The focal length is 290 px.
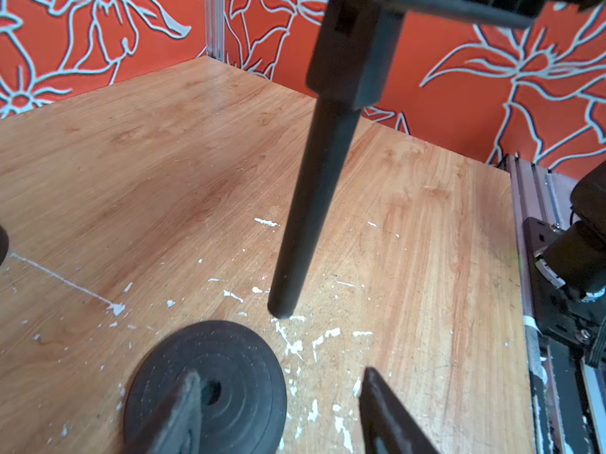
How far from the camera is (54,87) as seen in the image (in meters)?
0.455

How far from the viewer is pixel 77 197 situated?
0.315 metres

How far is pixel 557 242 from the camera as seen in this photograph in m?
0.366

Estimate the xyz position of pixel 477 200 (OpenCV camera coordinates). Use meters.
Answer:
(0.269, -0.040, 0.478)

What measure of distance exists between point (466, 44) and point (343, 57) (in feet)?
2.012

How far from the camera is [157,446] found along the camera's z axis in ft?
0.206

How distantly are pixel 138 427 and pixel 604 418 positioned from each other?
1.246 ft

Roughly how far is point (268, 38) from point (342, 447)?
2.501 ft

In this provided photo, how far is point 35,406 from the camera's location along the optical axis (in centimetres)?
18.8

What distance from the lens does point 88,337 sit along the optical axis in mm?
225

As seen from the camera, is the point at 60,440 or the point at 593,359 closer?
the point at 60,440

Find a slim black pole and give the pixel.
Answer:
(313, 200)

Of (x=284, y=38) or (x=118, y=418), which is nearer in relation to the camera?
(x=118, y=418)

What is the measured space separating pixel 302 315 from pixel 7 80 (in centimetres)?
54.2

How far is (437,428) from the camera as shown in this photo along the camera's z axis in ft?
0.788

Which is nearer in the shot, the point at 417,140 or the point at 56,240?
the point at 56,240

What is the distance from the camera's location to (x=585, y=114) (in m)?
0.541

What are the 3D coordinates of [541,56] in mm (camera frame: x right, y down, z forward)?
(403, -274, 522)
